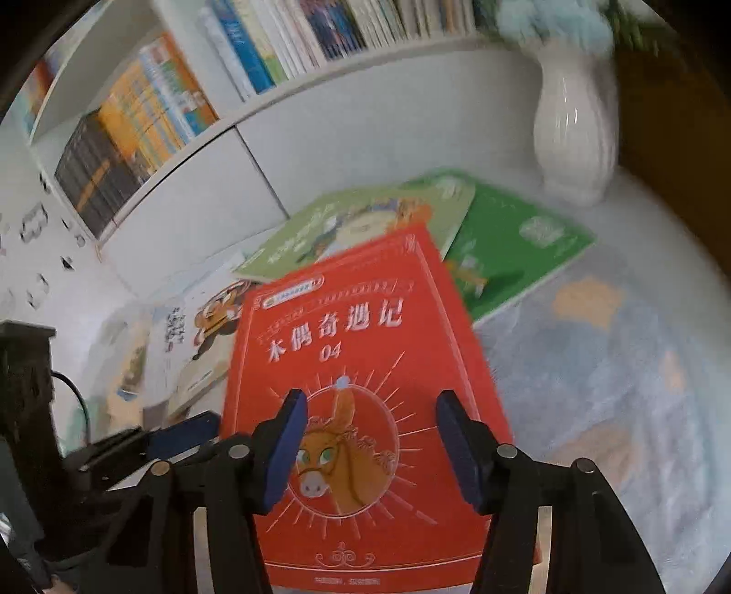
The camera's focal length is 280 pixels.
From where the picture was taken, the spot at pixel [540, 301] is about 142 millimetres away.
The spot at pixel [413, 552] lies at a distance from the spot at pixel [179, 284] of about 513 millimetres.
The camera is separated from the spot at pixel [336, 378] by 145 millimetres.
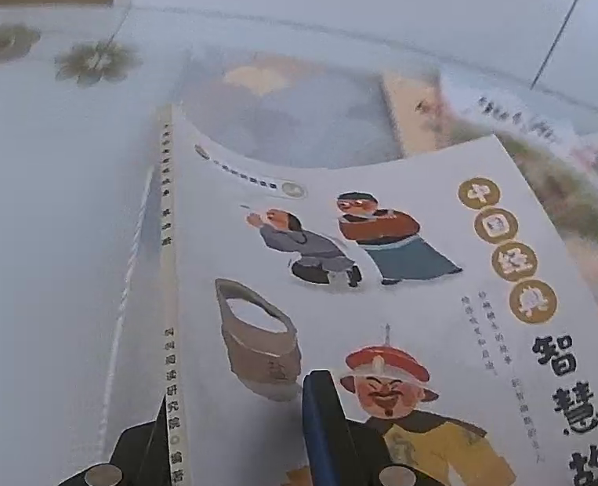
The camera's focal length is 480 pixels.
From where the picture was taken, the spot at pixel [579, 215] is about 339 millimetres away.
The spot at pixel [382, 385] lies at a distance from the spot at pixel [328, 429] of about 60 millimetres.
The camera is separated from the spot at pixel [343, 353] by 152 millimetres.
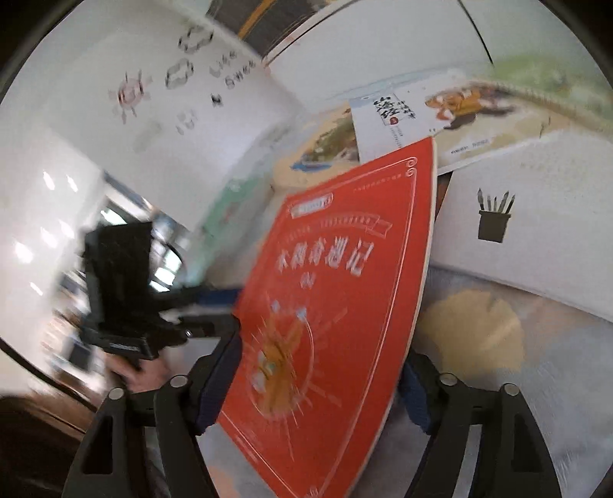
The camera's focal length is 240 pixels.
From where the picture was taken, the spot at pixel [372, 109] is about 212 millimetres away.
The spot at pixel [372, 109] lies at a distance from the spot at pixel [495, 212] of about 195 millimetres.
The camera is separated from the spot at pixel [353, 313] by 106 millimetres.
